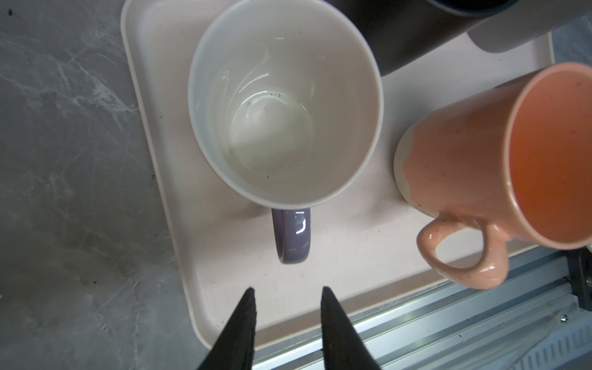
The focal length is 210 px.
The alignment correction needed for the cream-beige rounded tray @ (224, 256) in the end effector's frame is 2.0 inches to the left and 1.6 inches down.
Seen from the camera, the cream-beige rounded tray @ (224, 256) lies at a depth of 6.7 inches.
